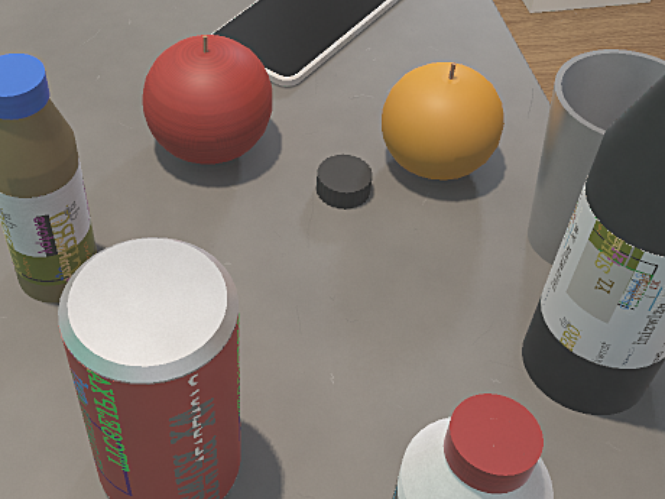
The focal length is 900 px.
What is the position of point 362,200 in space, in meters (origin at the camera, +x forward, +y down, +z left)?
(0.525, -0.028, -0.017)

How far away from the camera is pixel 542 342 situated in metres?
0.440

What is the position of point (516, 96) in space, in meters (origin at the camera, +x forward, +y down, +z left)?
(0.600, -0.099, -0.118)

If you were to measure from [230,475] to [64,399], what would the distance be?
0.096m

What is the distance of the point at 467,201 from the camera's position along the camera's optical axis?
536 mm

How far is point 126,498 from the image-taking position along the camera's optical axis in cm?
37.8

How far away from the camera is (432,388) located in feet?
1.483

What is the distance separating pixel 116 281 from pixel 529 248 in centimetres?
26.6

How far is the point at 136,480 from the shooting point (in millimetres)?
361

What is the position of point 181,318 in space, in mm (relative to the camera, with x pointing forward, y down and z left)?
(318, 25, 53)

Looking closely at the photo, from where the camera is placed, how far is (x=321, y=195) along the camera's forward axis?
52.7 centimetres

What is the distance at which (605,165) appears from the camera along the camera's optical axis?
0.361 m

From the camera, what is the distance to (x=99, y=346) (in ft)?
1.010

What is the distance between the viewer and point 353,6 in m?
0.642

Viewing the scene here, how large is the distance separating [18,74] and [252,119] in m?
0.157
